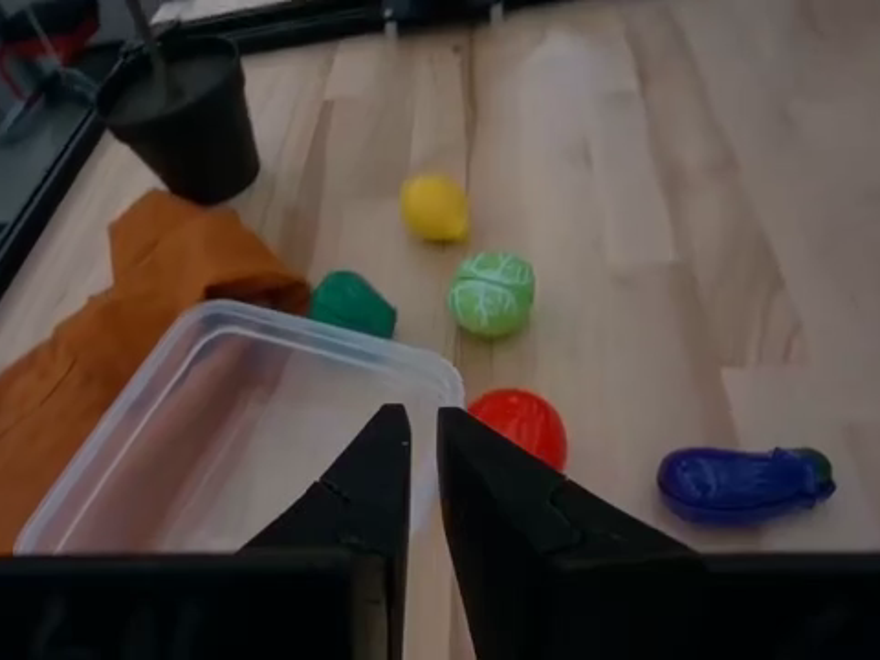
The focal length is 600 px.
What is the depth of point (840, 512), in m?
0.264
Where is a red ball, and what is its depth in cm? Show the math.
Pixel: (514, 411)
Edge pixels: (487, 393), (565, 445)
Size in the image = sqrt((565 - 487)^2 + (445 - 393)^2) = 94 px
Real size ≈ 4.3 cm
Distance from the camera = focal length * real size / size in the image = 600 * 4.3 / 94 = 27.4 cm
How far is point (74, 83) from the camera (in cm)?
250.7
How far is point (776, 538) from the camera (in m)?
0.264
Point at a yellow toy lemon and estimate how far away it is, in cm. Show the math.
Pixel: (431, 193)
Edge pixels: (435, 175), (435, 241)
Size in the image = 241 - 175 = 66 px
Real size ≈ 4.4 cm
Distance from the camera = focal length * real size / size in the image = 600 * 4.4 / 66 = 40.0 cm
